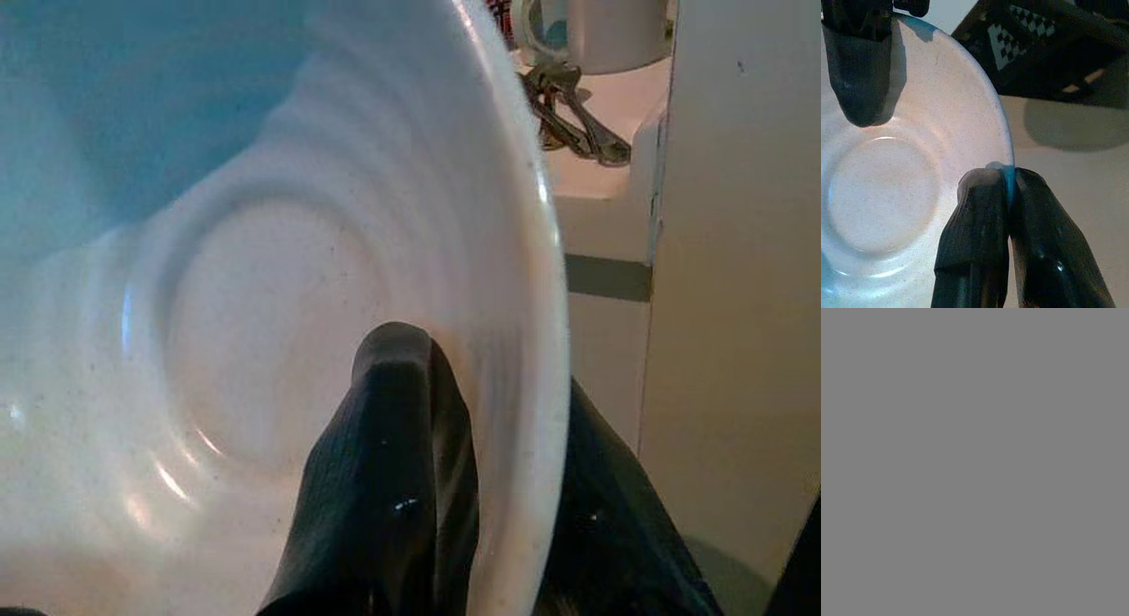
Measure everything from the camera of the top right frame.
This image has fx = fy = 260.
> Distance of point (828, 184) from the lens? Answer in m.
0.14m.
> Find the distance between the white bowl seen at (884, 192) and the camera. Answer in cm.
14cm.
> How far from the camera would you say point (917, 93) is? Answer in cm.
13cm.
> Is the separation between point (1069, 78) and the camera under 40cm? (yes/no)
No.
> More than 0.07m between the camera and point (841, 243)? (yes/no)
Yes.
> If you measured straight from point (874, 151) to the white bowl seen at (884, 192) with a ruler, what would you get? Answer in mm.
23mm.
